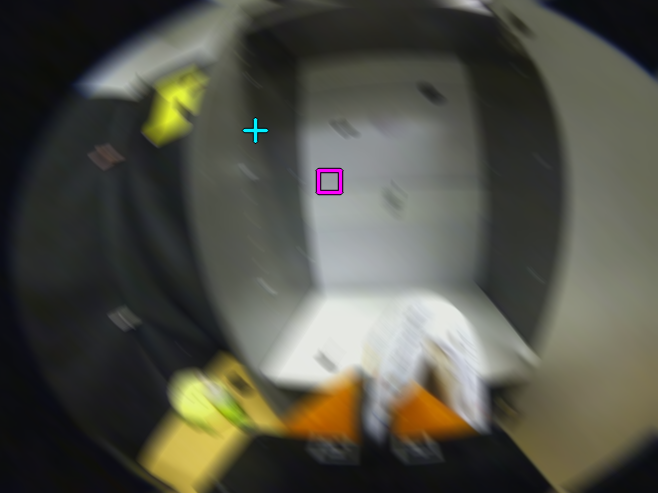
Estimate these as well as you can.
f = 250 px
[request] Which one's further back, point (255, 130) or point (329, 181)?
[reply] Point (329, 181).
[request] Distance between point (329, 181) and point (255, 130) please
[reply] 202 mm.
